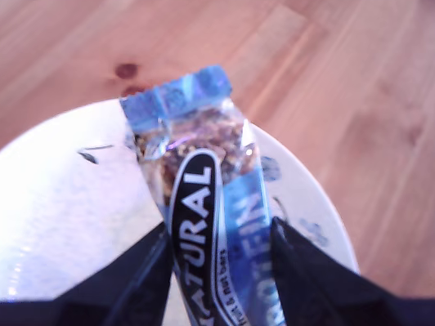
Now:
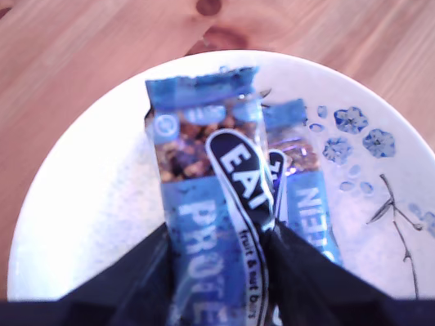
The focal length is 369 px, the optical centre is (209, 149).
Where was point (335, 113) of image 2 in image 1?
hidden
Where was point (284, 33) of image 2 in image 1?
hidden
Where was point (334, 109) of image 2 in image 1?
hidden
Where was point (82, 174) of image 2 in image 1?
out of view
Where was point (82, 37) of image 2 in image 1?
[11, 99]
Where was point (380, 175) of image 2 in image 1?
[273, 197]
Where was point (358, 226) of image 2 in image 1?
hidden
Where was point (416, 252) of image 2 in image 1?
hidden
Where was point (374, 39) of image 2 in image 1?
[266, 92]
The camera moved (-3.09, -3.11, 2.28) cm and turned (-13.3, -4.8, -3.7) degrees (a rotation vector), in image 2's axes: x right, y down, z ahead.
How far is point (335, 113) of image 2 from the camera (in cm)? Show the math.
Same point in image 1: hidden, so can't triangulate
Depth: about 18.3 cm
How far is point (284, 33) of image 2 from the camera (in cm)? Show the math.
Same point in image 1: hidden, so can't triangulate
Depth: about 21.9 cm
